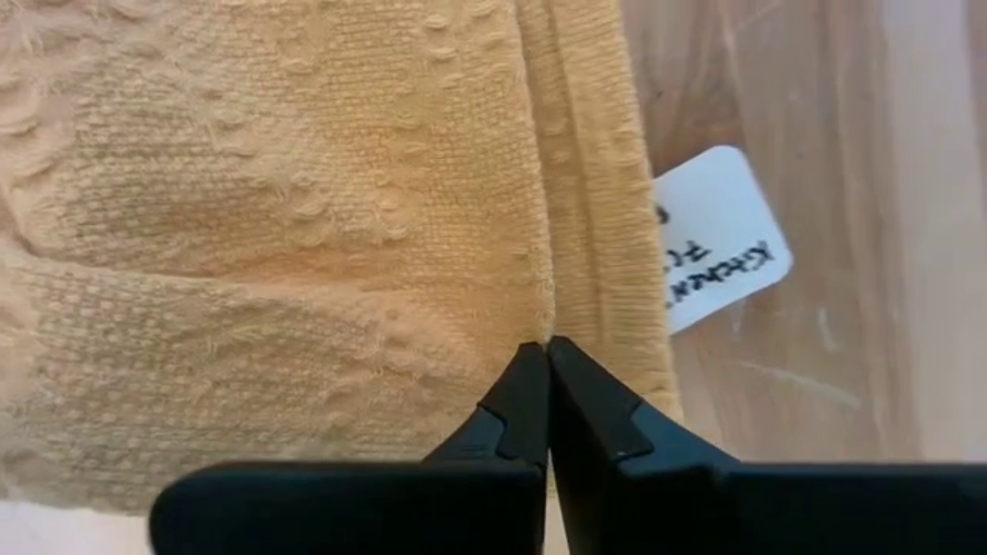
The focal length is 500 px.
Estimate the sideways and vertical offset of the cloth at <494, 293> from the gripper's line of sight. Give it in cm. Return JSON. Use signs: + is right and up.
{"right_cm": -1.1, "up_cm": 1.7}
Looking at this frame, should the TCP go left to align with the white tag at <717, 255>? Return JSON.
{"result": false}
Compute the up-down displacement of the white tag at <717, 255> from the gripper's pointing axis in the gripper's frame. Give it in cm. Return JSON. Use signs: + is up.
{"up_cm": 2.2}
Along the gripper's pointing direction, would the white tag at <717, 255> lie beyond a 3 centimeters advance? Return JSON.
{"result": false}
